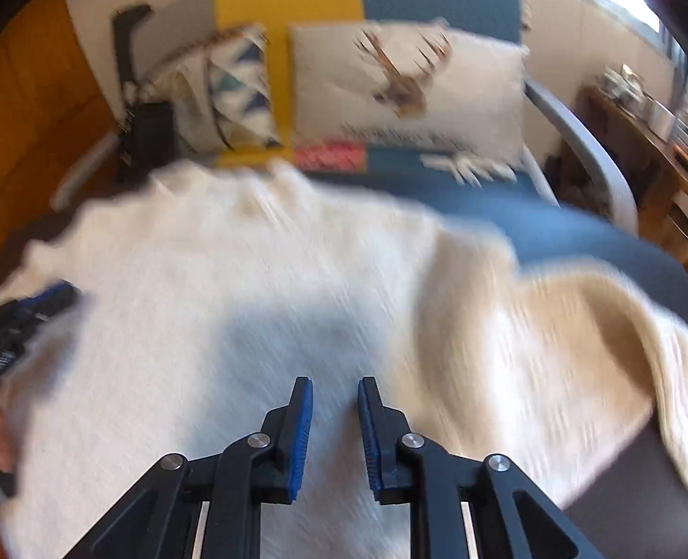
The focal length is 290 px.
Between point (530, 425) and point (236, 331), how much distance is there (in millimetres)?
153

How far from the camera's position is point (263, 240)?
173 millimetres

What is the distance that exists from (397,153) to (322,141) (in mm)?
160

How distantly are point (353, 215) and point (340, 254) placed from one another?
28mm

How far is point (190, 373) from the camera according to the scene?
130 mm

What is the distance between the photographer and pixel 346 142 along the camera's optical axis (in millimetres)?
557

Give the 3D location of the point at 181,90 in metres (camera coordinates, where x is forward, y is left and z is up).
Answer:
(0.502, 0.381, 0.469)

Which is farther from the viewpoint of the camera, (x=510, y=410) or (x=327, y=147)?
(x=327, y=147)

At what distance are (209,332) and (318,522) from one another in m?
0.110

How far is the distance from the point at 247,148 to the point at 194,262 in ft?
1.844

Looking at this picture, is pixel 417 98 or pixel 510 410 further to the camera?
pixel 417 98

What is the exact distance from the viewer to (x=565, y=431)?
90 millimetres

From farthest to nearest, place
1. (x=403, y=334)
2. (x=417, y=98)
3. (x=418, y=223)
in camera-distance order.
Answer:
(x=417, y=98)
(x=418, y=223)
(x=403, y=334)

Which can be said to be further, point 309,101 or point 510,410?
point 309,101

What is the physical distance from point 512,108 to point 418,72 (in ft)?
0.656

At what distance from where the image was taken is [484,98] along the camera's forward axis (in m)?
0.427

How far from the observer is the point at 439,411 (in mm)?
108

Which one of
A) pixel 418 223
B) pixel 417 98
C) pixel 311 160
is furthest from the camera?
pixel 311 160

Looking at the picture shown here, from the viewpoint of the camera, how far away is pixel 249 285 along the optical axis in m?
0.157

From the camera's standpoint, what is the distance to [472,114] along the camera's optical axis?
1.484ft

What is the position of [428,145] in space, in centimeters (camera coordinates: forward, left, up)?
(52.5, -17.1, 27.5)

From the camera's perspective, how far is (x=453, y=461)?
6.6 cm

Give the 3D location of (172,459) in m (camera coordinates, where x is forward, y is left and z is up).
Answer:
(0.057, 0.047, -0.048)
